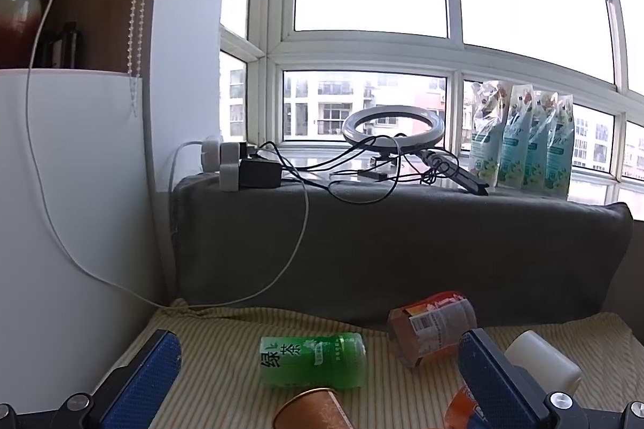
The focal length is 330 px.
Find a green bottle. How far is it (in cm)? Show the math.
Pixel: (333, 359)
Edges: (259, 360), (366, 360)
Size in pixels = 366 - 259 = 107 px
Actual size ~ 11.5 cm
Depth = focal length * actual size / size in pixels = 330 * 11.5 / 107 = 35.5 cm
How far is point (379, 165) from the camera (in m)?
0.679
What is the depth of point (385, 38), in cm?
103.1
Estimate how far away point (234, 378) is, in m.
0.367
